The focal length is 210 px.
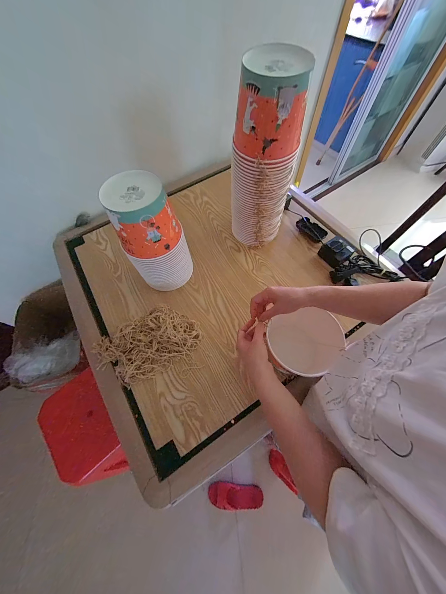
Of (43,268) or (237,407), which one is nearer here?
(237,407)

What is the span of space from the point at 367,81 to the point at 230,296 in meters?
2.19

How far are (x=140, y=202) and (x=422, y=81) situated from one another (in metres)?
2.63

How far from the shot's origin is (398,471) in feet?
0.61

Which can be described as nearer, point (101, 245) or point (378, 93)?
point (101, 245)

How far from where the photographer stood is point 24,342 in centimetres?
83.9

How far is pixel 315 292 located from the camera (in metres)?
0.40

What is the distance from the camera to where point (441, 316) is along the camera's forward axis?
9.75 inches

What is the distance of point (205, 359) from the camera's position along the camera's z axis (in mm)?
563

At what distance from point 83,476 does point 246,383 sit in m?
0.57

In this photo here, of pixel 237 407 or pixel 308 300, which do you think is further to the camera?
pixel 237 407

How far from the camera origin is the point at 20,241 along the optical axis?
1.01m

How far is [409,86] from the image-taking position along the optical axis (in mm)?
1629

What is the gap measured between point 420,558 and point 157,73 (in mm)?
1129

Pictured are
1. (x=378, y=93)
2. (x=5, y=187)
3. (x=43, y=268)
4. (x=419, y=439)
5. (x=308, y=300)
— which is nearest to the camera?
(x=419, y=439)

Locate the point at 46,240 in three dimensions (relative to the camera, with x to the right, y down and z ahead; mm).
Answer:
(-911, -293, 1076)

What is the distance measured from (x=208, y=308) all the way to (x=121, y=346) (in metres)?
0.26

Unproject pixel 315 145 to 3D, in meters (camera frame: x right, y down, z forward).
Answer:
(0.945, -1.552, 2.125)

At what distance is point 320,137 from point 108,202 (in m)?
2.65

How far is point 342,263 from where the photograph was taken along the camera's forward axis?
25.83 inches

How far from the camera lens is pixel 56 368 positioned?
0.80 m

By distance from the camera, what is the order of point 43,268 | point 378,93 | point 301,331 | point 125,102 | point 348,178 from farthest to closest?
point 348,178 → point 378,93 → point 43,268 → point 125,102 → point 301,331

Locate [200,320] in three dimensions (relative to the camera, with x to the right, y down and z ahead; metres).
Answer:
(-0.067, 0.068, 0.608)
